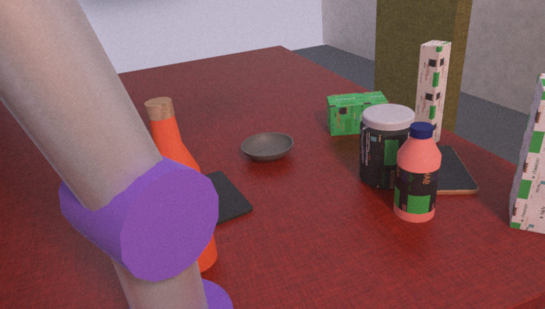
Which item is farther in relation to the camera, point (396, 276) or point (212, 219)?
point (396, 276)

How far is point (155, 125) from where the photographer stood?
1.414 ft

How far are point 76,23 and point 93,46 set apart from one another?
0.017 m

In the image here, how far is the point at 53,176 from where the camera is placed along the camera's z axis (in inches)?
31.35

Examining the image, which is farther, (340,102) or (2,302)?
(340,102)

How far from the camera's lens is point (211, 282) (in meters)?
0.452

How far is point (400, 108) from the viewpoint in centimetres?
62.9

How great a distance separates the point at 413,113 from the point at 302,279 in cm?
30.9

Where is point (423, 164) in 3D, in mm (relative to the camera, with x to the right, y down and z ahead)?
(202, 13, 518)

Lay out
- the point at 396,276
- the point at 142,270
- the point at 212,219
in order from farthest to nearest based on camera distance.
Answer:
the point at 396,276 → the point at 212,219 → the point at 142,270

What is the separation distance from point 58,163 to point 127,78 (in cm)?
124.6

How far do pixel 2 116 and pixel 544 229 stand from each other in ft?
4.433

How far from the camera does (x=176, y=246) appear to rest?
1.040 ft

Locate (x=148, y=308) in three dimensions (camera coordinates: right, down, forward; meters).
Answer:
(-0.112, 0.139, 0.351)

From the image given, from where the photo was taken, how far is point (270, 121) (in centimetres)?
94.3

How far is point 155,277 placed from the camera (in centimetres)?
30.8

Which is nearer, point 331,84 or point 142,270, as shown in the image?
point 142,270

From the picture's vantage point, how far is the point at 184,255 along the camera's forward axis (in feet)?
1.072

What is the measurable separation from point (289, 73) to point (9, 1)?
1108mm

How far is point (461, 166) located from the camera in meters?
0.670

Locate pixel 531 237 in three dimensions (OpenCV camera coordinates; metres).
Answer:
(0.344, 0.111, 0.515)

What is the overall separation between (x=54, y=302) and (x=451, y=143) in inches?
28.11

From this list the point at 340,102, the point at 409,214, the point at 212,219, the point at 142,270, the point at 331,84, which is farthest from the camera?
the point at 331,84
